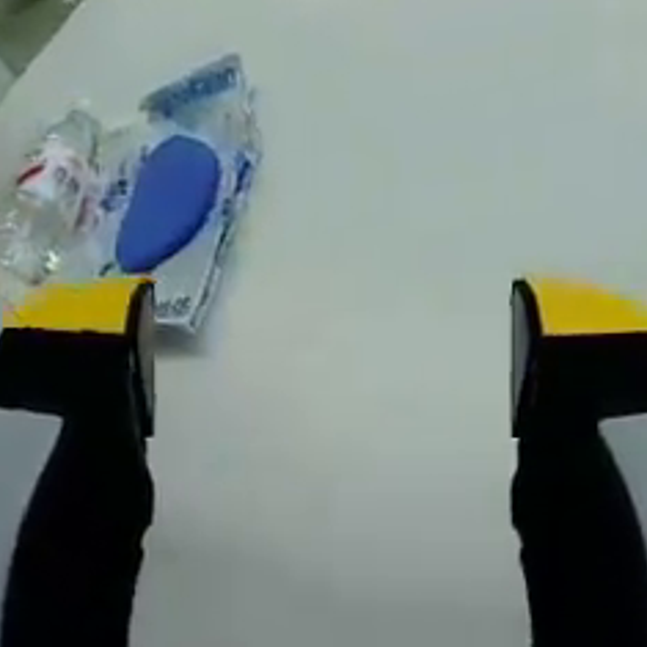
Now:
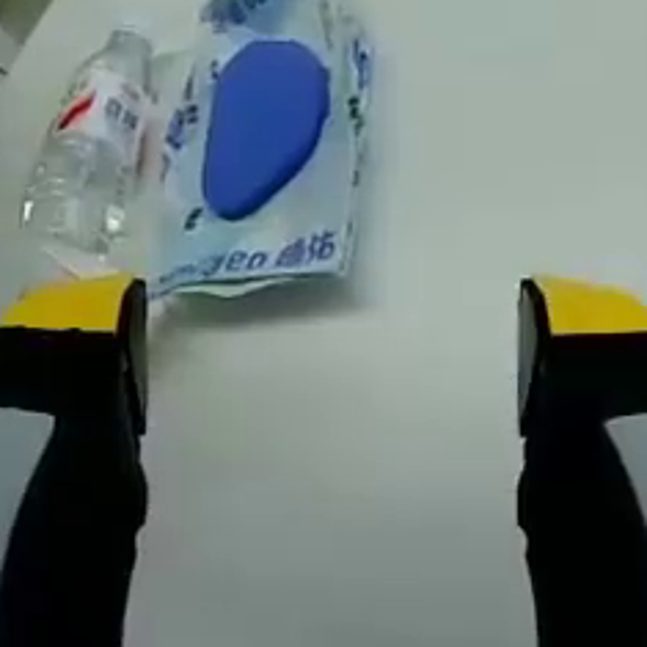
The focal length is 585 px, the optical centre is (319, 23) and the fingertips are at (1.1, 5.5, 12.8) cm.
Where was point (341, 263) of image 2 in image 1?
[192, 321]
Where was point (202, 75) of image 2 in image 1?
[134, 157]
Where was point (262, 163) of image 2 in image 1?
[158, 236]
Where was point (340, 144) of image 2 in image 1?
[212, 231]
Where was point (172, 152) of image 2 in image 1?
[102, 215]
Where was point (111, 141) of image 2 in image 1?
[55, 201]
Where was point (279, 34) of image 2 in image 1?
[194, 133]
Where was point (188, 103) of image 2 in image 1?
[120, 177]
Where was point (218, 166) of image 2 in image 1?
[129, 233]
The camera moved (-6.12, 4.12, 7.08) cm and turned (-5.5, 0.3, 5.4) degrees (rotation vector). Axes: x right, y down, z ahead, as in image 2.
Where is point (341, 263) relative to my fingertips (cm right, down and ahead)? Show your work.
Match in image 1: (192, 321)
Lens distortion: too large to triangulate
Depth by eye ~ 20.5 cm
Right of the camera ~ 0.8 cm
Down from the camera ~ 9.0 cm
From the fingertips = (right, down, depth) - fingertips = (0.8, 9.0, 20.5) - (1.1, 5.5, 12.8) = (-0.3, 3.5, 7.7) cm
Between the fingers? no
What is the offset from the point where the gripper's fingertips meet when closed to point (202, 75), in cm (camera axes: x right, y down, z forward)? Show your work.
Match in image 1: (134, 157)
Lens distortion: too large to triangulate
Depth by eye ~ 35.7 cm
Right of the camera ~ -7.3 cm
Down from the camera ~ 3.3 cm
From the fingertips = (right, down, depth) - fingertips = (-7.3, 3.3, 35.7) - (1.1, 5.5, 12.8) = (-8.4, -2.2, 22.9) cm
Between the fingers? no
